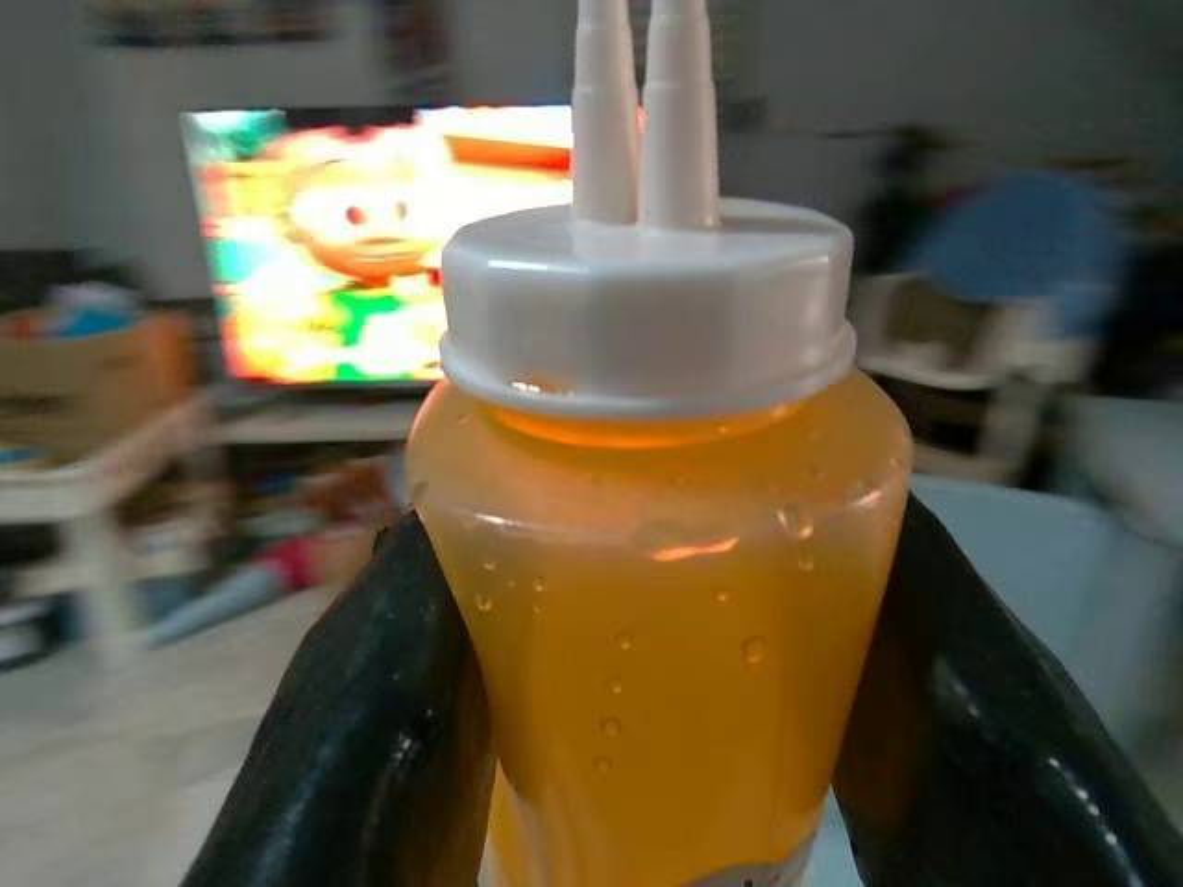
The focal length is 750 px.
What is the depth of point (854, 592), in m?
0.061
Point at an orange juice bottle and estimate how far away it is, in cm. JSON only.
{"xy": [662, 364], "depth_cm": 5.7}
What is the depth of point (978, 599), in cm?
6.1
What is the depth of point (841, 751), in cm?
7.4
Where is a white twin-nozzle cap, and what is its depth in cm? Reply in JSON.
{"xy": [647, 331], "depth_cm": 5.6}
